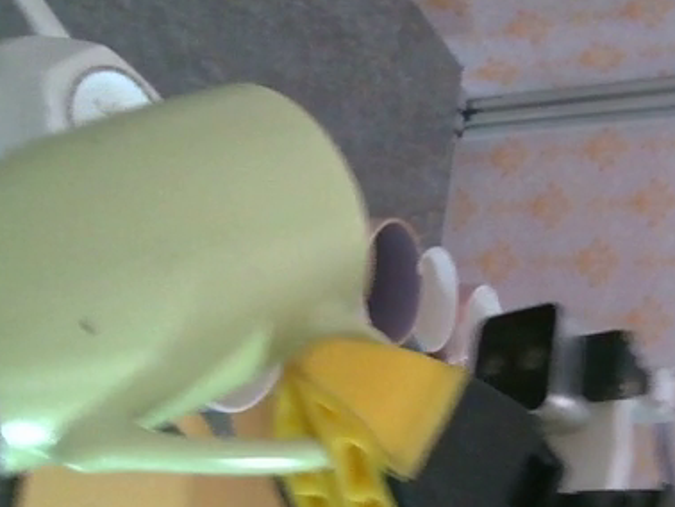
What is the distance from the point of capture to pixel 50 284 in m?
0.144

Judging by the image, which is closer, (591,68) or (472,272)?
(591,68)

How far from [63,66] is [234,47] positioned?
0.256m

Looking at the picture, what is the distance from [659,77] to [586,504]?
0.731 m

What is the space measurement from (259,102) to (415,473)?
10.2 centimetres

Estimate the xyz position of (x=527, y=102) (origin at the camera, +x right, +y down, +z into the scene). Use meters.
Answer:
(0.240, -0.189, 0.883)

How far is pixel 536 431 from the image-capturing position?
0.186 metres

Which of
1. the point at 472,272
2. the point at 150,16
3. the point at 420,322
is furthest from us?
the point at 472,272

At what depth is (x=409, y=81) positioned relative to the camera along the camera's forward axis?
0.748 m

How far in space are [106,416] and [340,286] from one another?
0.068 metres

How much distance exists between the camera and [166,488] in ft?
1.488

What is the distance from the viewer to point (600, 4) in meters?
0.707

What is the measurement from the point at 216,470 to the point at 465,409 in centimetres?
6.1

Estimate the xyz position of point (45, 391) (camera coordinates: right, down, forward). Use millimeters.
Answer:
(-56, 27, 141)

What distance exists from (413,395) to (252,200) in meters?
0.059

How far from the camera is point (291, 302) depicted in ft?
0.579

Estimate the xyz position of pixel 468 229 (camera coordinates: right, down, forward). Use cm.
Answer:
(16.9, -3.1, 89.9)

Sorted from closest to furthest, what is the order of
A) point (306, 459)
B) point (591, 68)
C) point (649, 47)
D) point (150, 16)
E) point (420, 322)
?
point (306, 459)
point (150, 16)
point (420, 322)
point (649, 47)
point (591, 68)

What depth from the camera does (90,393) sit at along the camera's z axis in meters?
0.145

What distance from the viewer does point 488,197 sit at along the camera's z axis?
89.9cm

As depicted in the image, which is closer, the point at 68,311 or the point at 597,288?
the point at 68,311

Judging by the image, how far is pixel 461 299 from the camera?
589 mm

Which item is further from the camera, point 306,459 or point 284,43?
point 284,43
